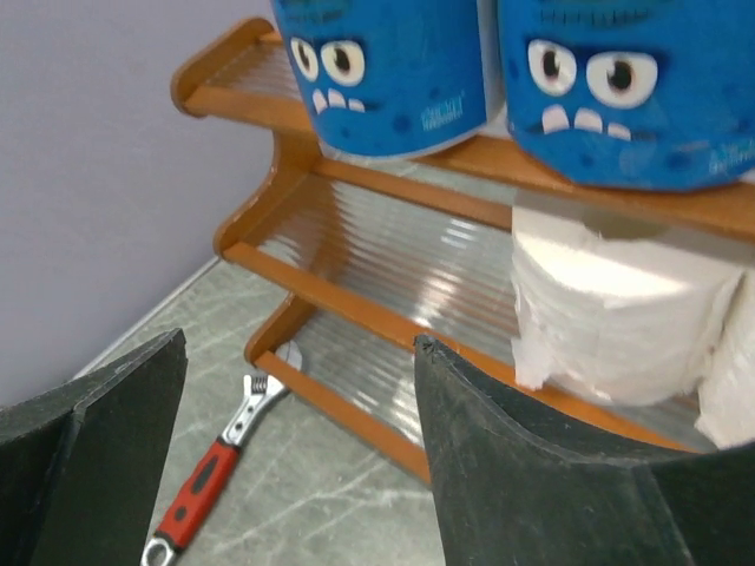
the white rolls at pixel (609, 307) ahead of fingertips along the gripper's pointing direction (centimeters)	5.3
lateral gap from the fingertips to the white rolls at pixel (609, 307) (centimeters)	right 13.3
